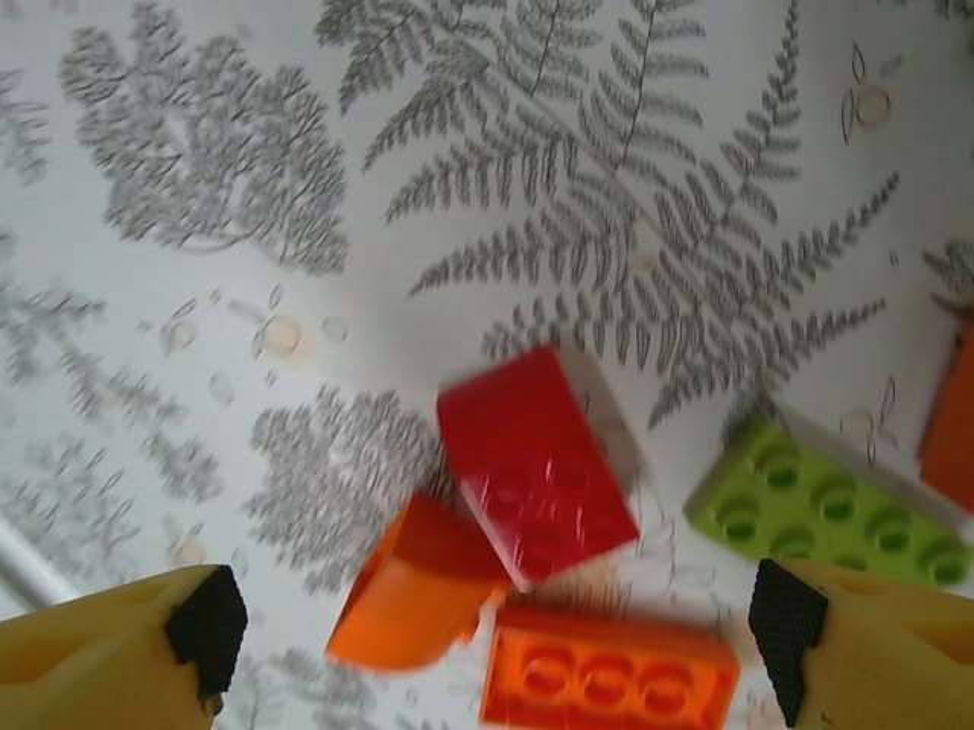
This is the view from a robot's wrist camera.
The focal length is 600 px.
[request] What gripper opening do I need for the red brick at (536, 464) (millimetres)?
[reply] Best guess: 33 mm.
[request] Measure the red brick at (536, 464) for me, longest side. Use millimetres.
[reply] 50 mm or so.
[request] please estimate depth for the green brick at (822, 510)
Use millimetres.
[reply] I'd estimate 138 mm.
